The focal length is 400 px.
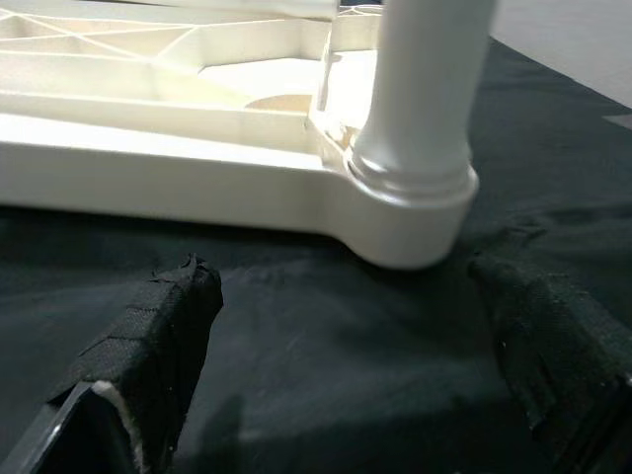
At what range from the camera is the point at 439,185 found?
0.150 m

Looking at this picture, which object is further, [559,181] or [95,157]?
[559,181]

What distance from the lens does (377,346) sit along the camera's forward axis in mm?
152

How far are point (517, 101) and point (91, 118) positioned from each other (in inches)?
14.05

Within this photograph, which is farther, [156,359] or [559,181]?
[559,181]

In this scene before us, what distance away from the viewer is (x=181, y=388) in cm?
7.8

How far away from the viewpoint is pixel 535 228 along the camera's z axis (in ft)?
0.708

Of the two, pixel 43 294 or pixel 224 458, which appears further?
pixel 43 294

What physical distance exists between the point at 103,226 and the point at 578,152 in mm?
317

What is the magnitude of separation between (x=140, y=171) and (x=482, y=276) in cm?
13.1

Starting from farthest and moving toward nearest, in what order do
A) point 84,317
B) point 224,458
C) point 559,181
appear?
point 559,181, point 84,317, point 224,458

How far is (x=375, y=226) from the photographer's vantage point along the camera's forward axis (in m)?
0.162

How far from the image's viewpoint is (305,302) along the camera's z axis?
0.550 ft

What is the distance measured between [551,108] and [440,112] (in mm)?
294

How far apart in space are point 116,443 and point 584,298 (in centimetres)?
8.4

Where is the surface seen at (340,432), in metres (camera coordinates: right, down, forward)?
(0.007, 0.062, 0.127)

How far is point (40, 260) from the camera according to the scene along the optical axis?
0.179 m

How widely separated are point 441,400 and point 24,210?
211 millimetres

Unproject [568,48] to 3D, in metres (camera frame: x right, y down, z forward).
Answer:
(0.326, -0.246, 0.517)

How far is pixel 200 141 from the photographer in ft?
0.535

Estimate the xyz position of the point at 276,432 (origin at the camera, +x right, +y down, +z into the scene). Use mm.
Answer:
(-14, 62, 126)

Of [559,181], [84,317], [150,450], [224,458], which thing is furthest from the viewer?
[559,181]

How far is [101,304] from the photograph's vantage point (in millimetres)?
154
